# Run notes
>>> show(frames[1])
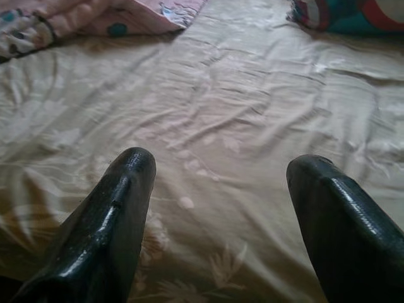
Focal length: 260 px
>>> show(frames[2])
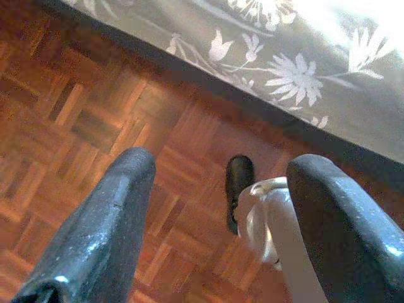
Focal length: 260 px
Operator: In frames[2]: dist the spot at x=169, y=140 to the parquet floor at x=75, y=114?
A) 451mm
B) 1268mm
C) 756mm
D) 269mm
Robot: D
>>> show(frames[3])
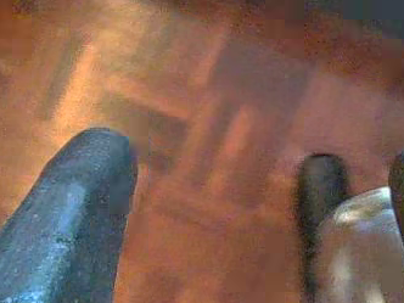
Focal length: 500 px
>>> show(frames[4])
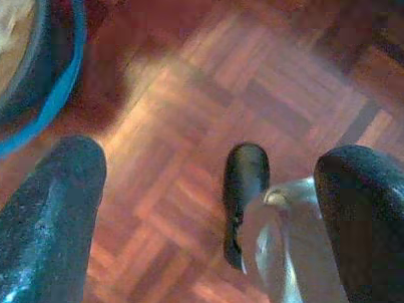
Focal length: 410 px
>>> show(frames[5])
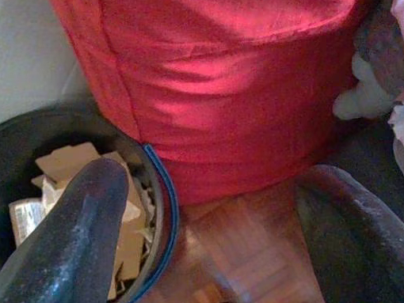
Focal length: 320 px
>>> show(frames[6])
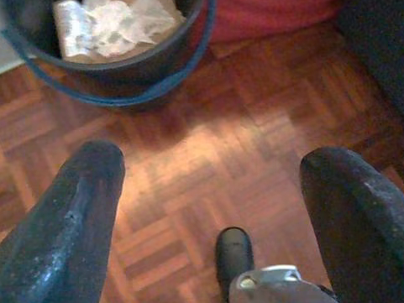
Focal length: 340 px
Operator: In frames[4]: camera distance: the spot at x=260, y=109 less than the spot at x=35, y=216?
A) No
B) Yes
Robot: A
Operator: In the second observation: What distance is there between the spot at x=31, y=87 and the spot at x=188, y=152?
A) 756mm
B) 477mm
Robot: B
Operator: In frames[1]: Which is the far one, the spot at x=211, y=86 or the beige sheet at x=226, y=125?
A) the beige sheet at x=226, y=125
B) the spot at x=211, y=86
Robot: B
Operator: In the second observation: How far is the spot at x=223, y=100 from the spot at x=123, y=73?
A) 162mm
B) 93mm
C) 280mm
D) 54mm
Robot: C
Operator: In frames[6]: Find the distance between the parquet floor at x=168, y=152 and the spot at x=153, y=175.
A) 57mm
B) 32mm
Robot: A
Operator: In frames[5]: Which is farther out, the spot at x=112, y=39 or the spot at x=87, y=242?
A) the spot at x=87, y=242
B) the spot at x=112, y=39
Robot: B
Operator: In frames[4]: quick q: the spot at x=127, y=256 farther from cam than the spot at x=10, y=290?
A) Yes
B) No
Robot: A
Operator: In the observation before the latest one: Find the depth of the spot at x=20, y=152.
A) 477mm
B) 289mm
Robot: A
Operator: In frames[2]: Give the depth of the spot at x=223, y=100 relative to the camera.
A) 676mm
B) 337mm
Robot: A
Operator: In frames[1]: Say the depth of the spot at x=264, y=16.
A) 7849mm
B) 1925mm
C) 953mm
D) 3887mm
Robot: C
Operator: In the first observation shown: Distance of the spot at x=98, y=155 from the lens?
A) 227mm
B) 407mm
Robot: B
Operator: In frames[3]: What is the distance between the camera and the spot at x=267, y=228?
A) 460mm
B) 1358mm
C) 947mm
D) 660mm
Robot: D
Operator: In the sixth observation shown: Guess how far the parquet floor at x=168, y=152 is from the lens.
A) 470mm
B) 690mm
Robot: B
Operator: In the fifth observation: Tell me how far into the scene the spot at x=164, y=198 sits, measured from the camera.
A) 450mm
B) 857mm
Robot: A
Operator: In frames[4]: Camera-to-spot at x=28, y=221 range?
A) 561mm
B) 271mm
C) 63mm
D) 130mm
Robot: C
